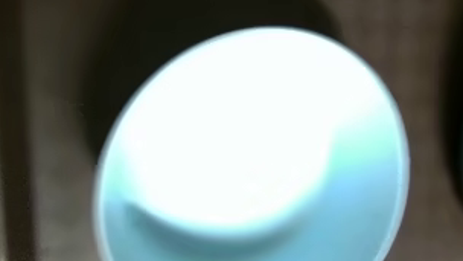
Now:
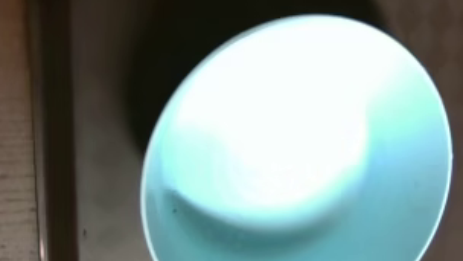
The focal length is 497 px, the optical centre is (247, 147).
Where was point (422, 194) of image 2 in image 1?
[379, 200]
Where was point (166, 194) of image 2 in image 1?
[126, 207]
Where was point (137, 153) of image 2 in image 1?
[92, 167]
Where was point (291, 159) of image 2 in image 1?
[252, 168]
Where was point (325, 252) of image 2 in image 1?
[288, 259]
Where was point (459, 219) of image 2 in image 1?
[419, 220]
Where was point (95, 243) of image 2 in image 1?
[56, 260]
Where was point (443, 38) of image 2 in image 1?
[397, 46]
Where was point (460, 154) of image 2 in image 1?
[418, 158]
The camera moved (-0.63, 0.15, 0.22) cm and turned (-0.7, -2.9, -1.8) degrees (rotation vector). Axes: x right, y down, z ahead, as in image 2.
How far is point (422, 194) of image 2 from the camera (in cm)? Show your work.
Same point in image 1: (379, 200)
Lens distortion: small
Without the rotation = (379, 200) rotated by (0.7, 2.9, 1.8) degrees = (404, 199)
Shift in x = 404 - 422 = -18 px
Pixels from centre = 404 - 247 = 157 px
Depth = (focal length * move right - pixels from centre * move ahead) / shift = (497 * (-0.63) - 157 * 0.22) / (-18) = (-313.11 - 34.54) / (-18) = -347.65 / (-18) = 19.3 cm
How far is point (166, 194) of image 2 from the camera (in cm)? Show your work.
Same point in image 1: (126, 207)
Lens distortion: small
Without the rotation = (126, 207) rotated by (0.7, 2.9, 1.8) degrees = (151, 197)
Shift in x = 151 - 166 = -15 px
Pixels from centre = 151 - 247 = -96 px
Depth = (focal length * move right - pixels from centre * move ahead) / shift = (497 * (-0.63) - (-96) * 0.22) / (-15) = (-313.11 - (-21.12)) / (-15) = -291.99 / (-15) = 19.5 cm
